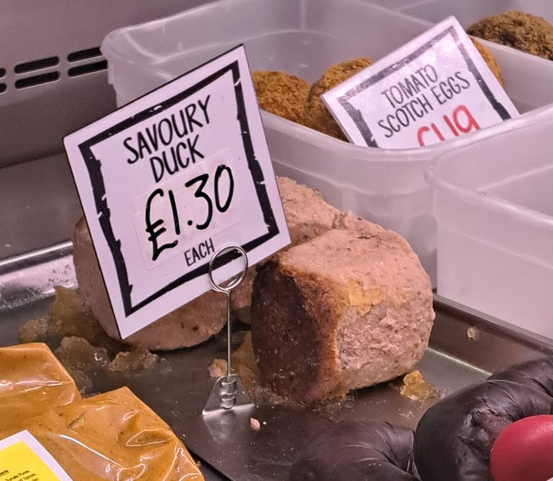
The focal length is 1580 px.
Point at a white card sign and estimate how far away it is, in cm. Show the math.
Location: (177, 189)
Opposite edges: (122, 336), (240, 46)
Apparent size = √((240 − 122)² + (336 − 46)²) = 313 px
Physical size ≈ 11.5 cm
Depth = focal length × physical size / apparent size = 1580 × 11.5 / 313 = 58.1 cm
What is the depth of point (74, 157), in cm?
55.0
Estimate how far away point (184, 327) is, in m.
0.634
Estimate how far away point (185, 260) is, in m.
0.587
